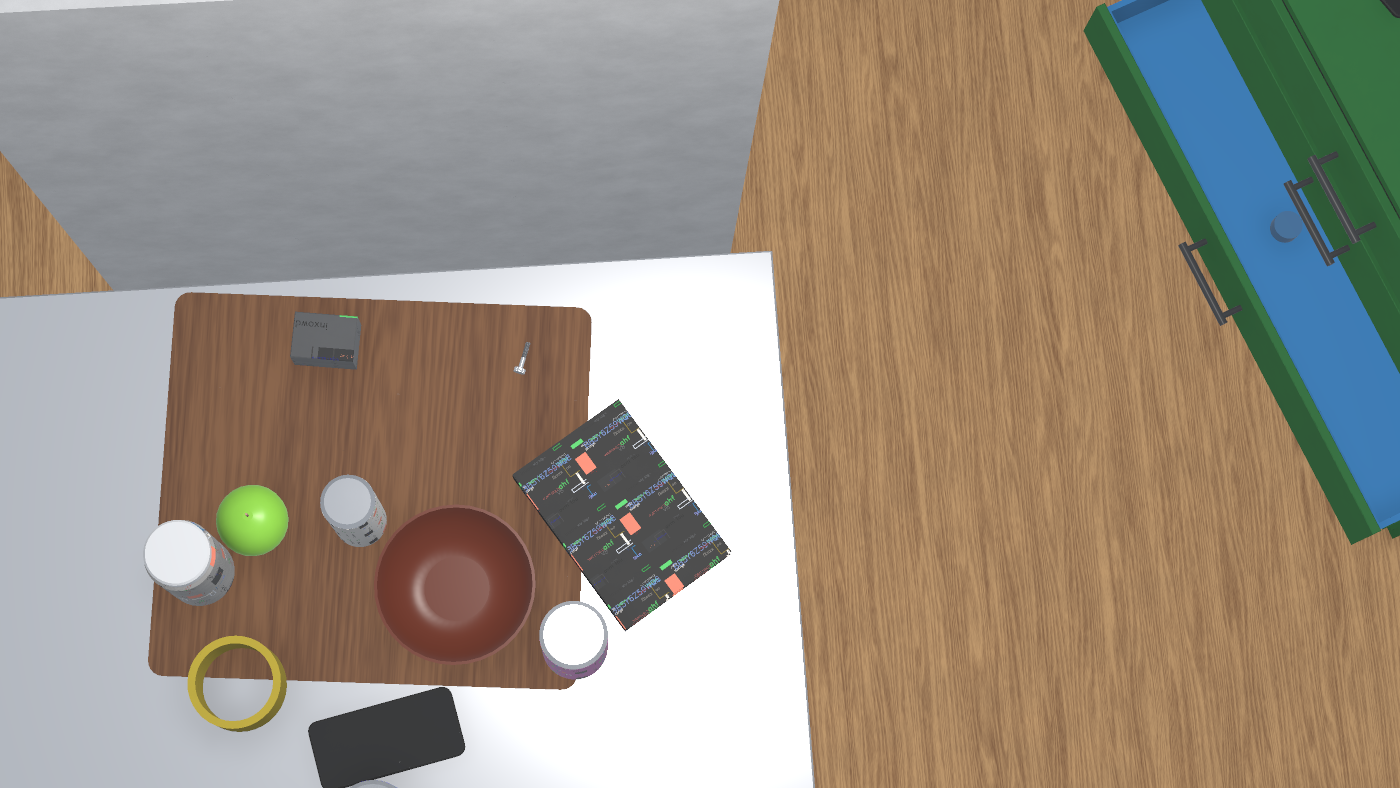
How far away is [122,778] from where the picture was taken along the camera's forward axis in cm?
246.7

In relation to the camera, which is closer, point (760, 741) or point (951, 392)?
point (760, 741)

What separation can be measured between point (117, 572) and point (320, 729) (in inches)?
10.29

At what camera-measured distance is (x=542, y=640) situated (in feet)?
7.84

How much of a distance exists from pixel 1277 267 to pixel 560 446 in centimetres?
117.7

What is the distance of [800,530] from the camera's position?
3399 millimetres

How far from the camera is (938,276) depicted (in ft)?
11.41

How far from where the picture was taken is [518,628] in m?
2.47

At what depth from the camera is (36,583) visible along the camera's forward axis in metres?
2.50

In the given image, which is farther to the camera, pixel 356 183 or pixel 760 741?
pixel 356 183

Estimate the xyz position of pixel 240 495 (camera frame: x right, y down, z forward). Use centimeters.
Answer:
(-45.5, 10.1, 246.8)

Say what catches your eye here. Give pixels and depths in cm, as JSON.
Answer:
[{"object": "bowl", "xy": [454, 584], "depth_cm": 251.3}, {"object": "phone", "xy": [386, 738], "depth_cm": 247.7}]

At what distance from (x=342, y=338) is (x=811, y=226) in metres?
1.11

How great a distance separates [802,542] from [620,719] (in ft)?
3.06

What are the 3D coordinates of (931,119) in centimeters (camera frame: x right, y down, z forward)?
(32.7, -38.8, 352.3)

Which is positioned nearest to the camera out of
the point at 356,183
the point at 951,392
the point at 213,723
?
the point at 213,723

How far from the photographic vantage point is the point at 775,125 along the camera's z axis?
351.2cm

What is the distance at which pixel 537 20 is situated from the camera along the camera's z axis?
96.74 inches
